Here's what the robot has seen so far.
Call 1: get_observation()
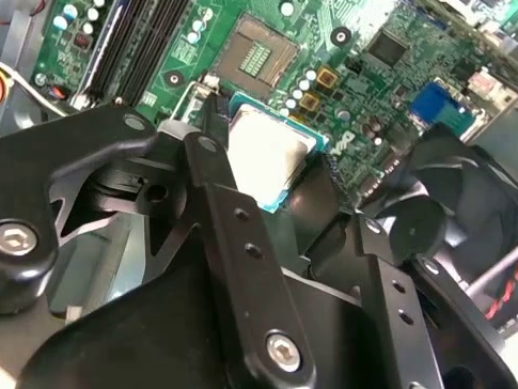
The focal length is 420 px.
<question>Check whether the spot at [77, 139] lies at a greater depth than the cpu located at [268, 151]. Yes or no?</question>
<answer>No.</answer>
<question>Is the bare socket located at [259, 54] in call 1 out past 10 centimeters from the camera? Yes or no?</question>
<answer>Yes.</answer>
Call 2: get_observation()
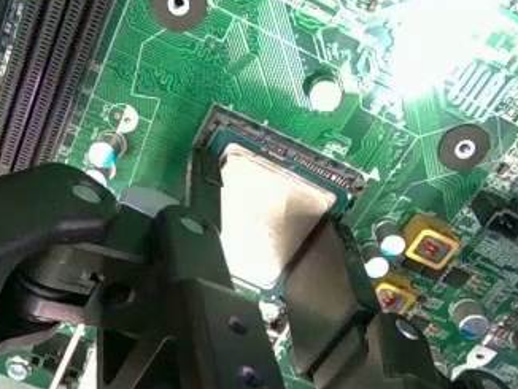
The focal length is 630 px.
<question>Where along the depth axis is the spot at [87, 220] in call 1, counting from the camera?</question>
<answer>Approximately 9.9 centimeters.</answer>
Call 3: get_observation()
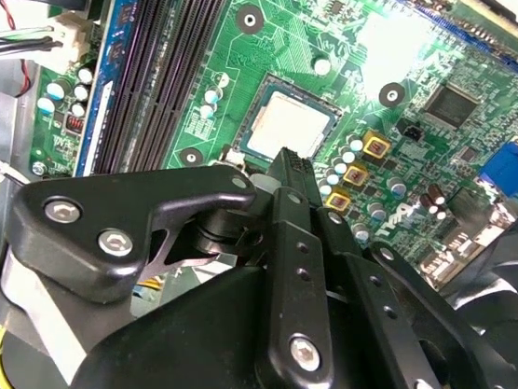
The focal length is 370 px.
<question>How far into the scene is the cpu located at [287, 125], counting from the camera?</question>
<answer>Approximately 18.2 centimeters.</answer>
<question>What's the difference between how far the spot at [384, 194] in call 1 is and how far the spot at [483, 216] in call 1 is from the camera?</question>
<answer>Approximately 6.6 centimeters.</answer>
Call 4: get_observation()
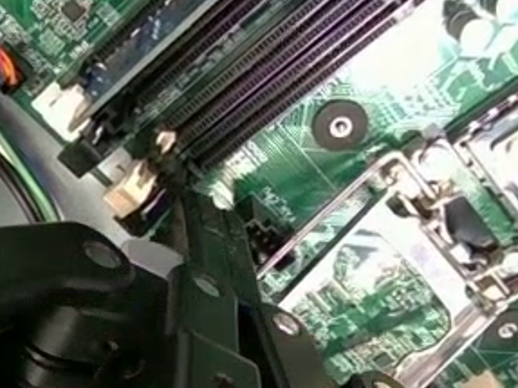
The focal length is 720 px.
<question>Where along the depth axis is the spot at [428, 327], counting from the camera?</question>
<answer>Approximately 19.6 centimeters.</answer>
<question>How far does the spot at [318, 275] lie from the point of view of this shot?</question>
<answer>Approximately 17.5 centimeters.</answer>
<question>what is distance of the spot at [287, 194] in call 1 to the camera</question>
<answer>Approximately 16.5 centimeters.</answer>
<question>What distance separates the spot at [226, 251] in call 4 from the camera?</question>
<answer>Approximately 14.1 centimeters.</answer>
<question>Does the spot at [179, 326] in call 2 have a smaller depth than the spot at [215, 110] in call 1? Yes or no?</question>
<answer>Yes.</answer>
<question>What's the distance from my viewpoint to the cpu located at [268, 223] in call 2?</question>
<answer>Approximately 15.8 centimeters.</answer>
